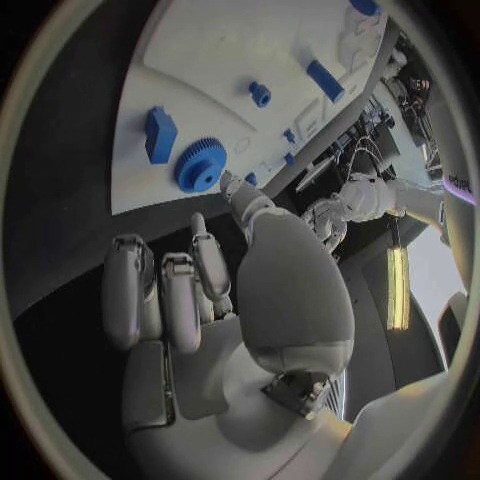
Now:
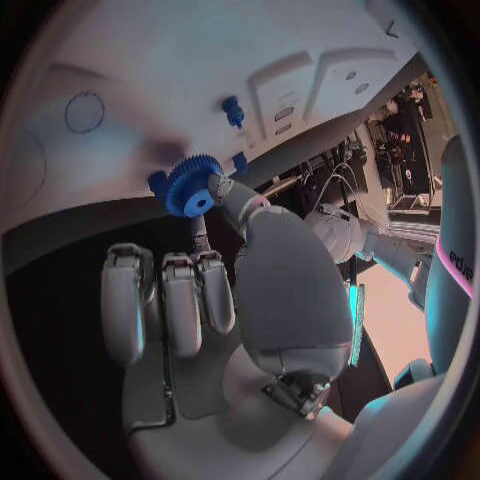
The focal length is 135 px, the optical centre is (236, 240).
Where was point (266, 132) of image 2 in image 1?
[302, 135]
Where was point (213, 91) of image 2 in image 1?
[282, 129]
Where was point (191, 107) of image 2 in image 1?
[273, 137]
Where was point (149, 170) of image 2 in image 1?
[248, 170]
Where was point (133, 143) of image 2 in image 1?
[249, 156]
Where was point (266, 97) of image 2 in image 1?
[303, 123]
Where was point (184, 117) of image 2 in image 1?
[270, 142]
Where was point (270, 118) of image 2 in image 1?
[305, 130]
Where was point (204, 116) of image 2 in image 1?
[277, 140]
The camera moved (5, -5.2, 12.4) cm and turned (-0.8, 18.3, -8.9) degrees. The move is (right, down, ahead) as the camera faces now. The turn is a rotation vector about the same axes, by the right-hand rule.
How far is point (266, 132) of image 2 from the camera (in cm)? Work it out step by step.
Same point in image 1: (302, 135)
Lens distortion: too large to triangulate
Depth by eye ≈ 15.3 cm
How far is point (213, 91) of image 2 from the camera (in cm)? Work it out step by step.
Same point in image 1: (282, 129)
Lens distortion: too large to triangulate
Depth by eye ≈ 7.1 cm
